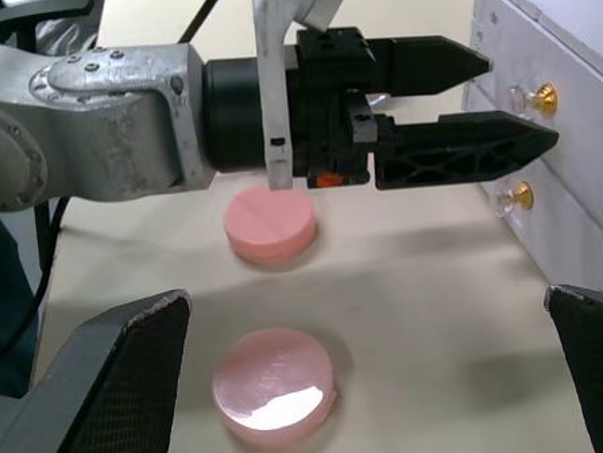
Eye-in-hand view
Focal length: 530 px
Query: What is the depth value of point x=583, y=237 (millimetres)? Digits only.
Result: 223
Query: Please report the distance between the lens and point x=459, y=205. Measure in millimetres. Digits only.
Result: 314
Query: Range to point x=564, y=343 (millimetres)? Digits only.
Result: 95
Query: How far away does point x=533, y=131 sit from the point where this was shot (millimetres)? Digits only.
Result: 205
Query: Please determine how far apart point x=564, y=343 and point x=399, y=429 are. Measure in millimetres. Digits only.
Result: 140
